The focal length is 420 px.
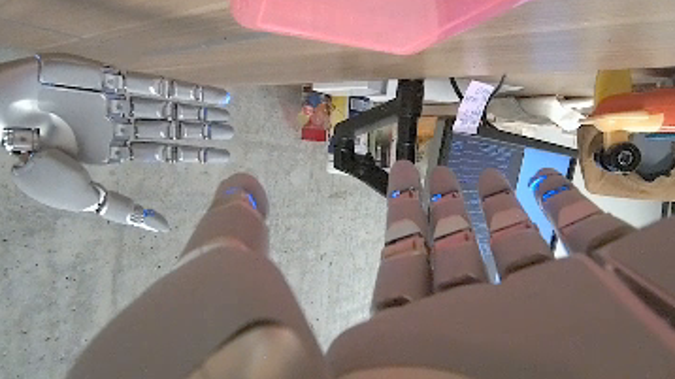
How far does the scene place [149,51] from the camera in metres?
0.654

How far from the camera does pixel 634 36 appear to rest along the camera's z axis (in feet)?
1.161

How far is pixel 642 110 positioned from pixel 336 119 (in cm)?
73.5

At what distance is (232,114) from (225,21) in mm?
650

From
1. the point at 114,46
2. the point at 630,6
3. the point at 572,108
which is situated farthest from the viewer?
the point at 572,108

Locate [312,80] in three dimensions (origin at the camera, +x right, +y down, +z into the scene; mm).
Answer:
(-43, -178, 737)

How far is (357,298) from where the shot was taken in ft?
5.168

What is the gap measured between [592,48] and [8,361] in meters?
1.030

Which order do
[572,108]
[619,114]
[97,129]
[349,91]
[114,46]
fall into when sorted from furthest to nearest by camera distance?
[572,108]
[349,91]
[114,46]
[619,114]
[97,129]

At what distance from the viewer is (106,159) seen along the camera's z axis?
408mm

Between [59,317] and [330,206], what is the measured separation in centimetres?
78.0

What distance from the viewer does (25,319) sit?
81.5 centimetres

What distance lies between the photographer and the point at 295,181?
1273 mm

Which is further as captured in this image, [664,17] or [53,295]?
[53,295]

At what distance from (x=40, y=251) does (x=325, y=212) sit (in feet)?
2.528

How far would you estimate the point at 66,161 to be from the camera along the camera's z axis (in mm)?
378

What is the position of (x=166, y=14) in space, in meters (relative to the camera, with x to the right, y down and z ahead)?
(-0.175, -0.167, 0.439)

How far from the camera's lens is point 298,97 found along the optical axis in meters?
1.231

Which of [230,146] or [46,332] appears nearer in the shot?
[46,332]

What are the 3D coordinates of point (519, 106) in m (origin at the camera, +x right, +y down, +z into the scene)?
(0.441, -0.184, 0.980)

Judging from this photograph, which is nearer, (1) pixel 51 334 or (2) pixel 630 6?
(2) pixel 630 6

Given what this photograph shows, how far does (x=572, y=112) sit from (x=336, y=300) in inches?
36.90

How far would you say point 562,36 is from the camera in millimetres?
375
